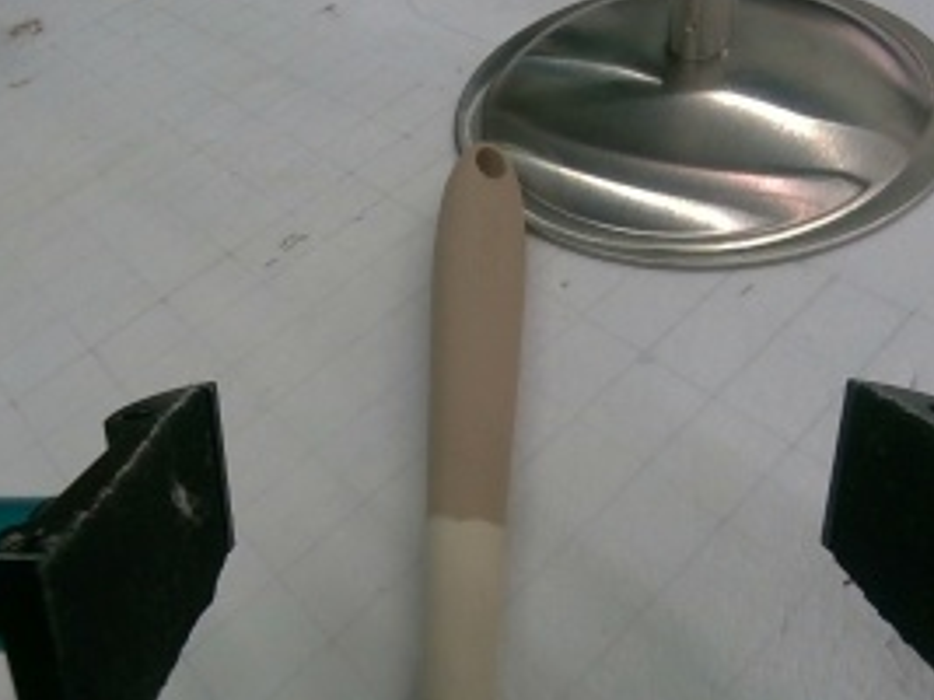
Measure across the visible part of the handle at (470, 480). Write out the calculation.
Actual size ≈ 1.7 cm
Opposite edges: (428, 478), (509, 482)
Size in pixels = √((509 − 428)² + (482 − 478)²) = 81 px
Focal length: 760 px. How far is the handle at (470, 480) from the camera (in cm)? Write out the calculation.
Distance from the camera = focal length × actual size ÷ size in pixels = 760 × 1.7 ÷ 81 = 16.0 cm
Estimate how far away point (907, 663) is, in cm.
13.0
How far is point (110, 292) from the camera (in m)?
0.228
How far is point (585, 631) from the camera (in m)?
0.143
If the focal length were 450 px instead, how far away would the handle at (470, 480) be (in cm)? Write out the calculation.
Distance from the camera = focal length × actual size ÷ size in pixels = 450 × 1.7 ÷ 81 = 9.4 cm
